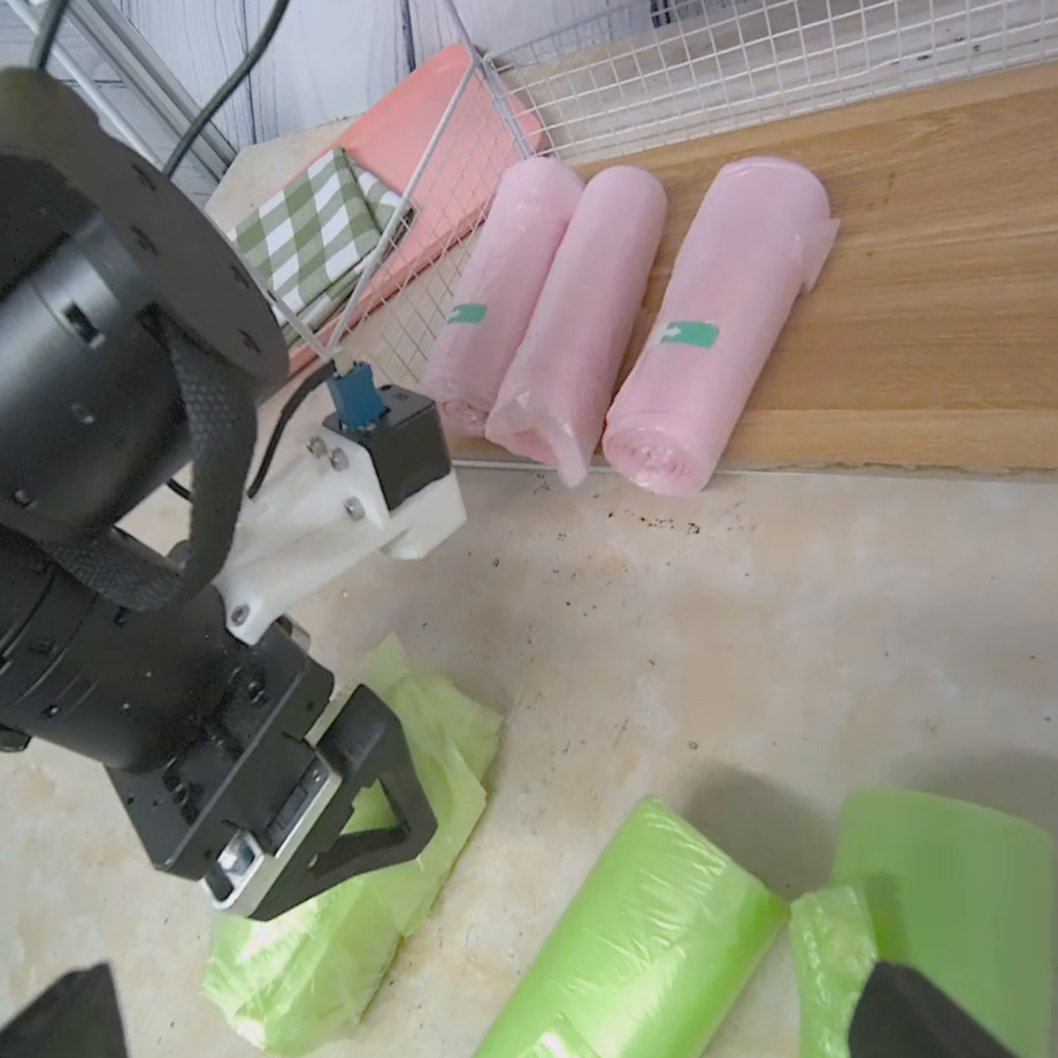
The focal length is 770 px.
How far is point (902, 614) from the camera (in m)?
0.257
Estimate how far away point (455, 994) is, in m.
0.276
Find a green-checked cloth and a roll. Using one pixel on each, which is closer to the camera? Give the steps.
Green-checked cloth: at (305, 240), depth ≈ 56.7 cm
Roll: at (550, 408), depth ≈ 30.8 cm
Depths: 30.8 < 56.7
Closer: roll
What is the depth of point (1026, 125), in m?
0.306
